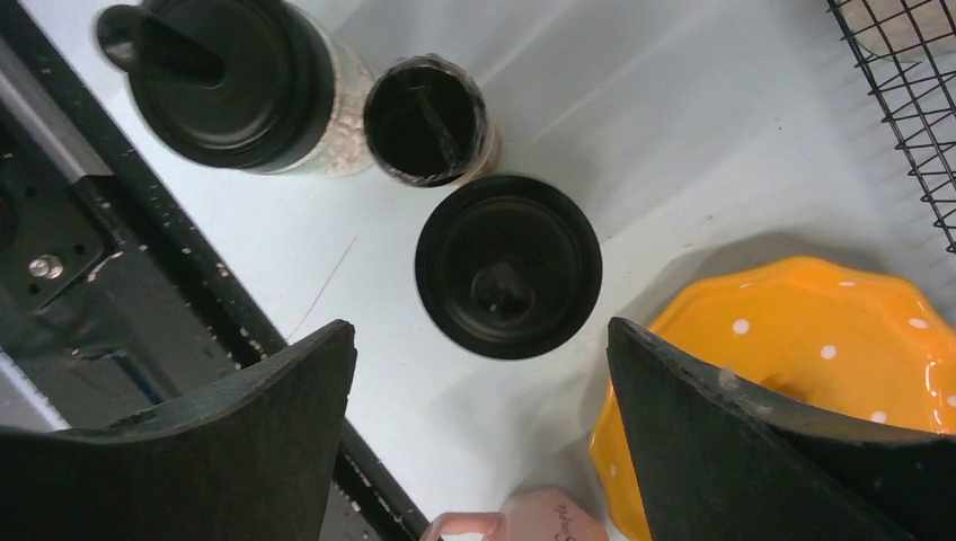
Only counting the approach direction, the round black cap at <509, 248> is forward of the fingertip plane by 2 centimetres.
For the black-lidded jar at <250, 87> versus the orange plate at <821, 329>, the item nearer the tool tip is the black-lidded jar.
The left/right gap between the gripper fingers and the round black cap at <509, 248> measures 1 centimetre to the right.
